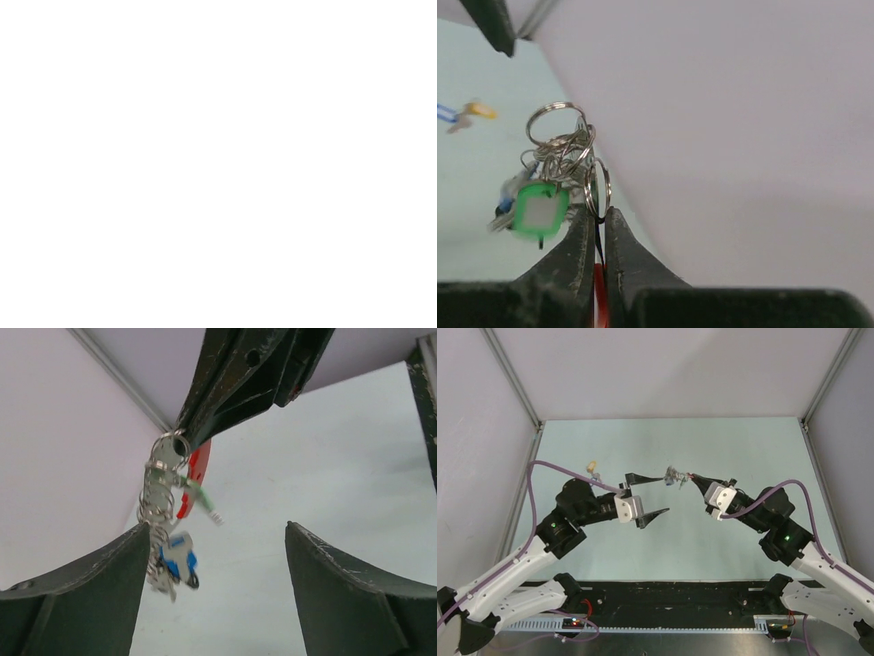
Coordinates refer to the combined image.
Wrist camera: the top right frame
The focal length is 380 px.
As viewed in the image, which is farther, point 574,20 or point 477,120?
point 574,20

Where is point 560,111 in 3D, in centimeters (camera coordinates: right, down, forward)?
(-20.5, -11.3, 80.5)

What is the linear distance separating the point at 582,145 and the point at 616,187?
648 mm

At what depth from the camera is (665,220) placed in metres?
0.751

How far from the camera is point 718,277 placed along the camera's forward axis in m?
0.692

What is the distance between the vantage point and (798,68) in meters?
0.626

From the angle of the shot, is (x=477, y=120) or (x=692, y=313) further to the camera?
(x=477, y=120)

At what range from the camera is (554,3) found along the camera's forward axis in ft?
2.866

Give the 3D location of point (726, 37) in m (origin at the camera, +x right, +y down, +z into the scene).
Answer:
(0.117, -0.216, 0.680)

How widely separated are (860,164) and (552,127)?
0.527 m

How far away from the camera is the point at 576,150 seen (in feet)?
0.503

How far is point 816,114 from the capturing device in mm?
615

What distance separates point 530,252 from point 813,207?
0.435 m

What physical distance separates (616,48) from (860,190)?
510 mm

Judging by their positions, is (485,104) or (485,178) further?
(485,104)

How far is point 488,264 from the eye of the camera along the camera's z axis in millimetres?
467

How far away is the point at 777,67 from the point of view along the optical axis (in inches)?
25.23

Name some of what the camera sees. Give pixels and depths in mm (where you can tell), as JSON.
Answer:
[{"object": "keyring", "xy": [600, 300]}, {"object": "blue tag", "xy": [439, 111], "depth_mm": 552}, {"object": "green-tagged key", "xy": [536, 210]}]
